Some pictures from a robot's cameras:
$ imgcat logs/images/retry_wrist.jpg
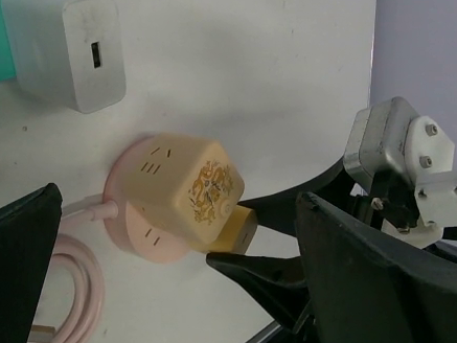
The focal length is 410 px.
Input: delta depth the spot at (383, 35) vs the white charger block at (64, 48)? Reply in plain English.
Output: The range offset of the spot at (383, 35) beyond the white charger block at (64, 48) is 58.9 centimeters.
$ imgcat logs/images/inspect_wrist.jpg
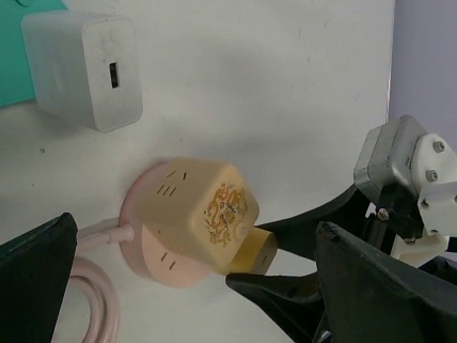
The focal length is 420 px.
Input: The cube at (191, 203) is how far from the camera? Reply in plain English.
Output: From where the picture was taken, the cube at (191, 203) is about 26.4 centimeters away.
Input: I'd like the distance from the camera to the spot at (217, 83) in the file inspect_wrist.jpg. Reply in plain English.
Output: The estimated depth of the spot at (217, 83) in the file inspect_wrist.jpg from the camera is 38.9 centimeters.
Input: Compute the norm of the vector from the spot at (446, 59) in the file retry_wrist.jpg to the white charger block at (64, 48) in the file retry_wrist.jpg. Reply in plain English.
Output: The vector from the spot at (446, 59) in the file retry_wrist.jpg to the white charger block at (64, 48) in the file retry_wrist.jpg has a length of 70.7 centimeters.
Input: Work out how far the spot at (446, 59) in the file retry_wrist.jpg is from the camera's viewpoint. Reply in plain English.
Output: The spot at (446, 59) in the file retry_wrist.jpg sits 71.1 centimeters from the camera.
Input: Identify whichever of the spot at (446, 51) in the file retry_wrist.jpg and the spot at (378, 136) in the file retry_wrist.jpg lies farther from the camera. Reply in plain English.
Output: Out of the spot at (446, 51) in the file retry_wrist.jpg and the spot at (378, 136) in the file retry_wrist.jpg, the one further from the camera is the spot at (446, 51) in the file retry_wrist.jpg.
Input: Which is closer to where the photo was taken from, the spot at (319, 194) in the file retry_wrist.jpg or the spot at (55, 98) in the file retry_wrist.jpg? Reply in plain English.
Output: Of the spot at (319, 194) in the file retry_wrist.jpg and the spot at (55, 98) in the file retry_wrist.jpg, the camera is closer to the spot at (55, 98) in the file retry_wrist.jpg.
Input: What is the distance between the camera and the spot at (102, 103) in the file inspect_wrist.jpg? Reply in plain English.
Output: Relative to the camera, the spot at (102, 103) in the file inspect_wrist.jpg sits at a depth of 20.2 centimeters.
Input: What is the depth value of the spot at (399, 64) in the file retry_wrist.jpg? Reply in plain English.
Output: The camera is separated from the spot at (399, 64) in the file retry_wrist.jpg by 75.7 centimeters.
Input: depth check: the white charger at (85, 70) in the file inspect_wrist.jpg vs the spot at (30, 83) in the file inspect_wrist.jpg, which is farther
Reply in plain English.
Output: Of the white charger at (85, 70) in the file inspect_wrist.jpg and the spot at (30, 83) in the file inspect_wrist.jpg, the more remote from the camera is the spot at (30, 83) in the file inspect_wrist.jpg.
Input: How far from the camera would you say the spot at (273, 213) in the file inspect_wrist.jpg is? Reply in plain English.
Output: The estimated depth of the spot at (273, 213) in the file inspect_wrist.jpg from the camera is 48.4 centimeters.
